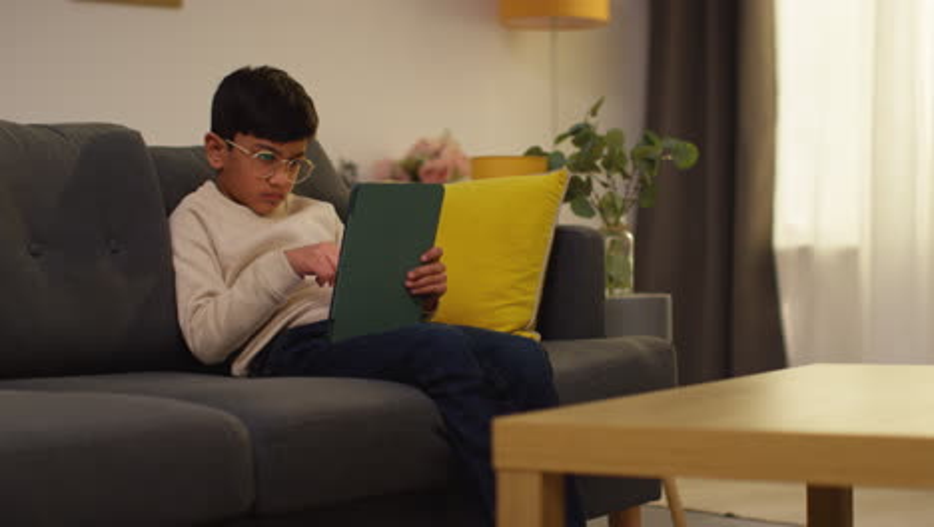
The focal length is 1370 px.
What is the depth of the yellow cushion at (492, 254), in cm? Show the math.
Endpoints: (512, 175), (485, 329)
Real span ~ 28.6 cm
Span in pixels = sqrt((512 - 485)**2 + (329 - 175)**2) = 156 px
Depth = focal length * real span / span in pixels = 1370 * 28.6 / 156 = 251.2 cm
